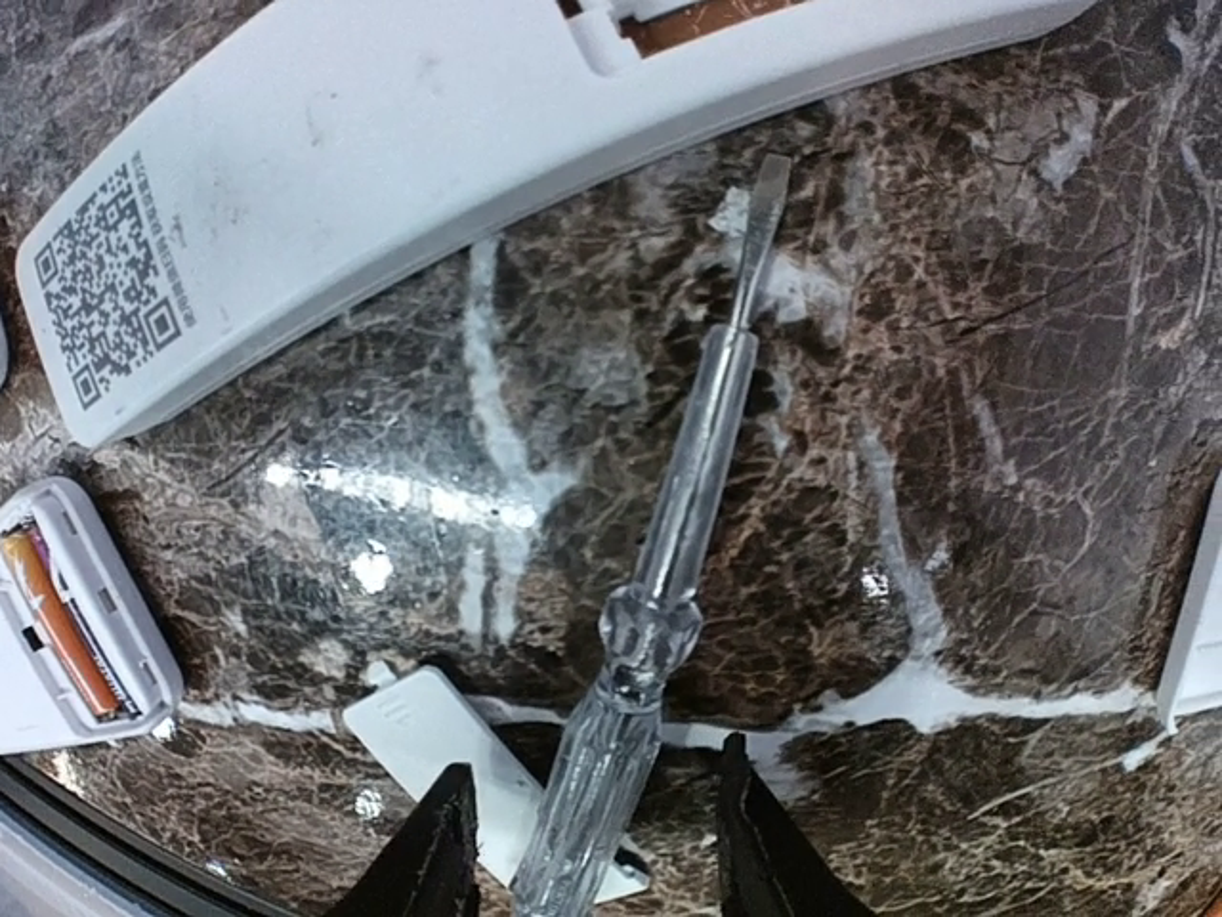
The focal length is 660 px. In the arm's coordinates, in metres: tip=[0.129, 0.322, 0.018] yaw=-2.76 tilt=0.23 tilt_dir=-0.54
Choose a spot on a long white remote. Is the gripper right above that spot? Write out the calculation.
Long white remote: pixel (350, 142)
Spot straight below the gripper: (595, 791)
Offset right in the picture: about -0.022 m
Offset up in the picture: about 0.091 m
Picture right, in the arm's axes = (cos(yaw), sin(yaw)) = (cos(-2.76), sin(-2.76)) = (-0.928, -0.372)
Picture up, in the arm's axes = (-sin(yaw), cos(yaw)) = (0.372, -0.928)
Move = offset right * picture right + offset up * picture up = -0.022 * (-0.928, -0.372) + 0.091 * (0.372, -0.928) = (0.054, -0.076) m
New position = tip + move = (0.129, 0.322) + (0.054, -0.076) = (0.183, 0.246) m
Length of the move = sqrt(0.054^2 + (-0.076)^2) = 0.093 m
Lined up (within 0.02 m)? 0.093 >= 0.02, so no
